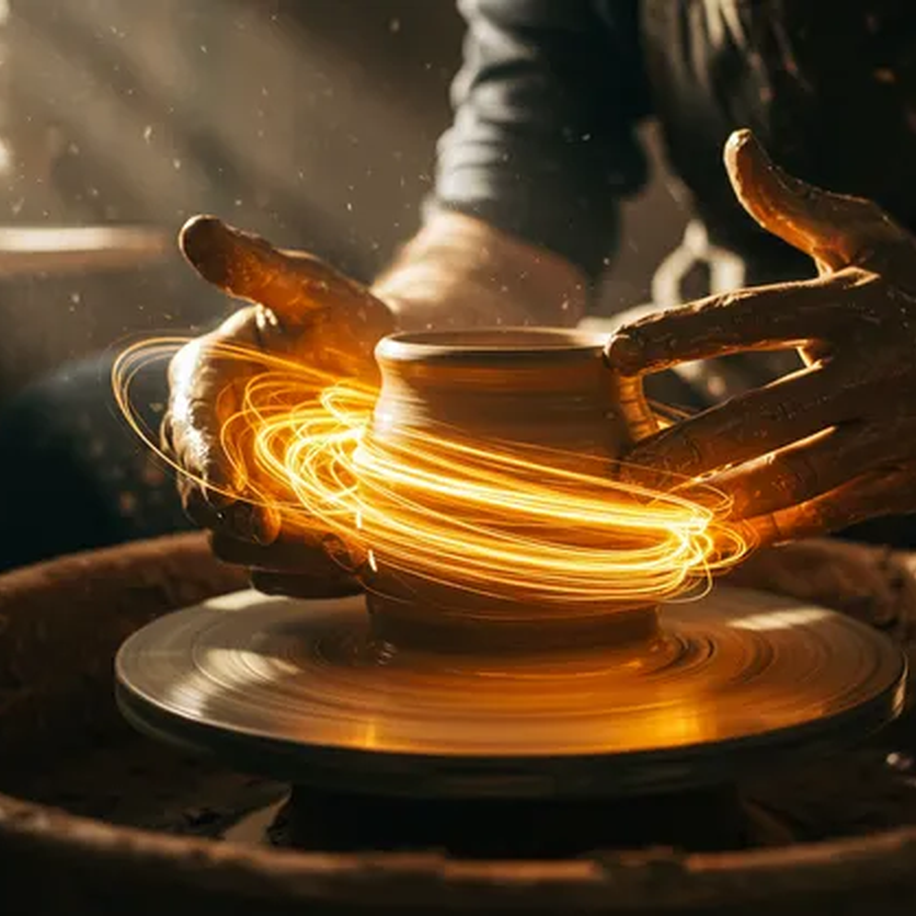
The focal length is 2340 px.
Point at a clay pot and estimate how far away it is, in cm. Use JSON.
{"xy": [511, 419], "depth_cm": 94.2}
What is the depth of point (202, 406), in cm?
102.5
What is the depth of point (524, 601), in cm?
93.9
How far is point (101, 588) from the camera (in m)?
1.142
